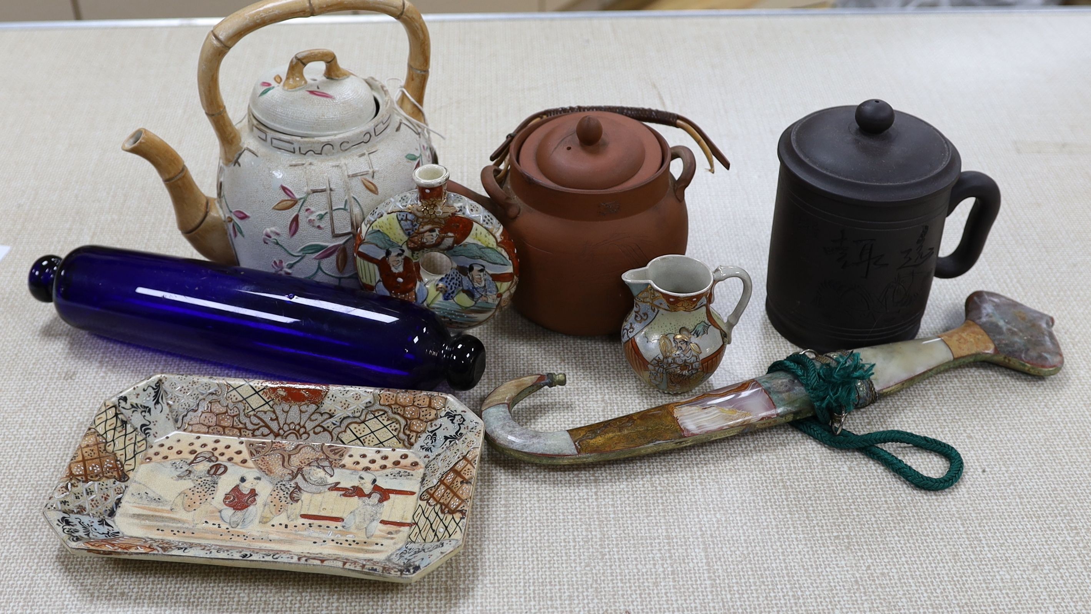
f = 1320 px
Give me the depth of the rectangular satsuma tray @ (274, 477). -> 0.69 metres
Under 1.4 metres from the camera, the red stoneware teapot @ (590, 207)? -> Yes
